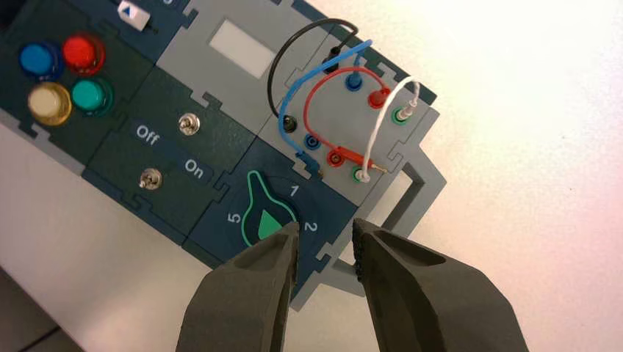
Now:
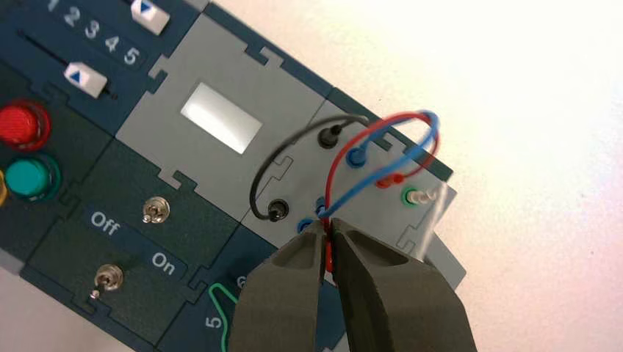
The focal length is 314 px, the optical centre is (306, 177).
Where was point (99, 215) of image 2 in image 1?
[143, 128]
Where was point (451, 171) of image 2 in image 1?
[436, 96]
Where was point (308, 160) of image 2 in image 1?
[313, 85]
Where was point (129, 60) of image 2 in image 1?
[167, 1]
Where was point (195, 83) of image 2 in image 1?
[221, 20]
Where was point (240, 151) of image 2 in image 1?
[257, 76]
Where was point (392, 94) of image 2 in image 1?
[391, 44]
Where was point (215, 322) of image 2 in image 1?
[235, 217]
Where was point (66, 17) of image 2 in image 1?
out of view
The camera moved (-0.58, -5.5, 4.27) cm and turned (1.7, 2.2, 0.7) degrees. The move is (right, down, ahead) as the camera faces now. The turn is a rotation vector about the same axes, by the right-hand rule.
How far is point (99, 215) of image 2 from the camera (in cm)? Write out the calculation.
Same point in image 1: (143, 128)
Lens distortion: small
With the camera's turn undone = (143, 128) rotated by (-1.7, -2.2, -0.7) degrees = (128, 139)
Disparity in y = 139 − 215 = -76 px
Pixels from centre = 139 − 177 = -38 px
Depth = (focal length × move down − pixels from centre × move ahead) / disparity = (314 × (-5.5) − (-38) × 4.27) / (-76) = (-1727 − (-162.26)) / (-76) = -1564.74 / (-76) = 20.6 cm
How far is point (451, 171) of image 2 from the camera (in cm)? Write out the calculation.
Same point in image 1: (436, 96)
Lens distortion: small
With the camera's turn undone = (436, 96) rotated by (-1.7, -2.2, -0.7) degrees = (420, 106)
Disparity in y = 106 − 171 = -65 px
Pixels from centre = 106 − 177 = -71 px
Depth = (focal length × move down − pixels from centre × move ahead) / disparity = (314 × (-5.5) − (-71) × 4.27) / (-65) = (-1727 − (-303.17)) / (-65) = -1423.83 / (-65) = 21.9 cm
